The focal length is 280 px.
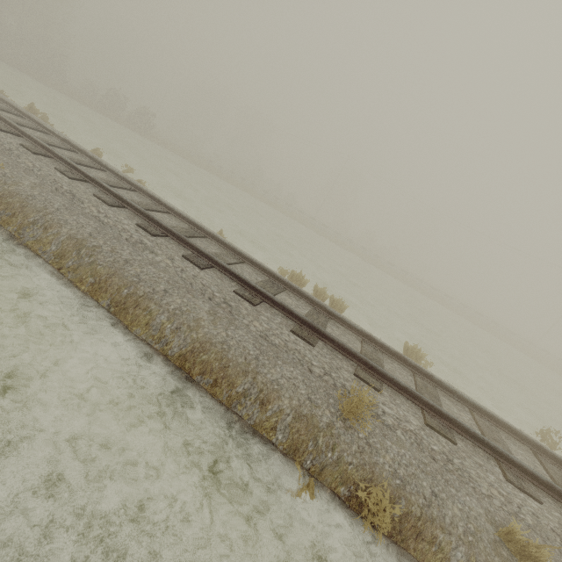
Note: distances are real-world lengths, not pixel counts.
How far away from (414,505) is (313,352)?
2.48m

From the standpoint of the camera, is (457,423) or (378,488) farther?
(457,423)

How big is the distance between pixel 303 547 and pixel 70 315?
15.1ft

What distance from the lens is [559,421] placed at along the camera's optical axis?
559 inches

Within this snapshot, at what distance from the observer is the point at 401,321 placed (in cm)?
1717

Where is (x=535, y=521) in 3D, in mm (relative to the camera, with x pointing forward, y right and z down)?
(4113, 3721, 3516)

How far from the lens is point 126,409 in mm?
3855

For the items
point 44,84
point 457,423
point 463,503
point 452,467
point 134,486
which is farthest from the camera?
point 44,84

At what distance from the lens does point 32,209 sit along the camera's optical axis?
5.33 meters

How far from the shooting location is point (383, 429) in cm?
439

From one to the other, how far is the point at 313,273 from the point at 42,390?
14.5 metres

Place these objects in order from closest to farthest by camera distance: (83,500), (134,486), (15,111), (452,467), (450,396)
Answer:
(83,500)
(134,486)
(452,467)
(450,396)
(15,111)

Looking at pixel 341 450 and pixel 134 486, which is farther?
pixel 341 450

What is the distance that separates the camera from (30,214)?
208 inches

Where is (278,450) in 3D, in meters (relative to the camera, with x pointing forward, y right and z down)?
(3.83, -0.03, 2.30)

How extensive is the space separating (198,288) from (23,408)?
2894mm

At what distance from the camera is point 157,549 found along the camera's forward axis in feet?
9.19

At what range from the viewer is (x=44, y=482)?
2.82m

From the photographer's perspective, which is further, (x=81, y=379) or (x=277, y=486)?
(x=81, y=379)

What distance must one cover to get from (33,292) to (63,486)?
125 inches

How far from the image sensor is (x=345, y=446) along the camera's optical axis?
385 centimetres
